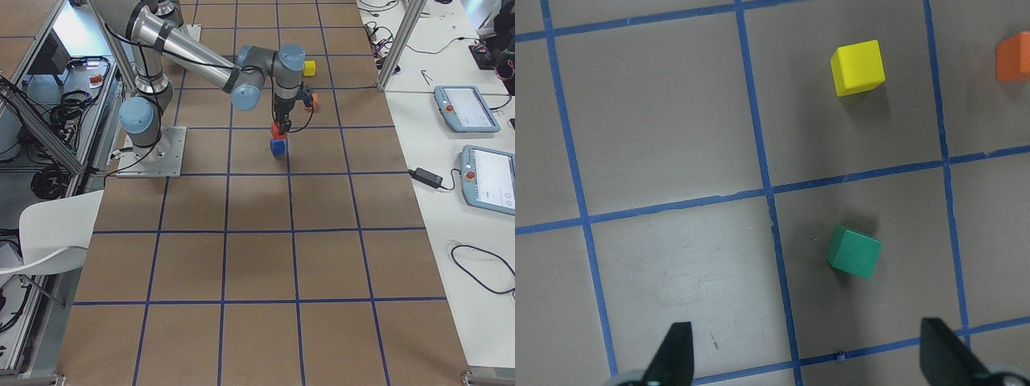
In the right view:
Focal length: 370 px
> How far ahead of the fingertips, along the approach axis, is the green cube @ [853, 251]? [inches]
11.2 inches
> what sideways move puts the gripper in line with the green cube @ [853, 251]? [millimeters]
Right: 79 millimeters
